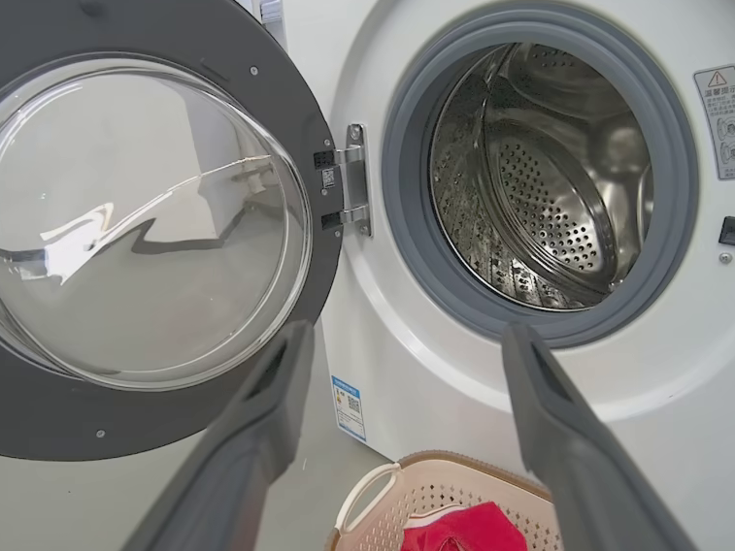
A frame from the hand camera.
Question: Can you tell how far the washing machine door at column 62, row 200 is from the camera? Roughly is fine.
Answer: The depth is 38 centimeters.

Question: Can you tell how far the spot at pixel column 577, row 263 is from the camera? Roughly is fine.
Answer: The depth is 76 centimeters.

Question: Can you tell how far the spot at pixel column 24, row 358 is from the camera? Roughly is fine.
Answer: The depth is 42 centimeters.

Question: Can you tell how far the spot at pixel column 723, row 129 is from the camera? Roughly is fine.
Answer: The depth is 32 centimeters.

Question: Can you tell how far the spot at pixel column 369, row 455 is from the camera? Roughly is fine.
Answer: The depth is 77 centimeters.

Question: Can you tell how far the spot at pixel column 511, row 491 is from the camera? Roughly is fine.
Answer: The depth is 55 centimeters.

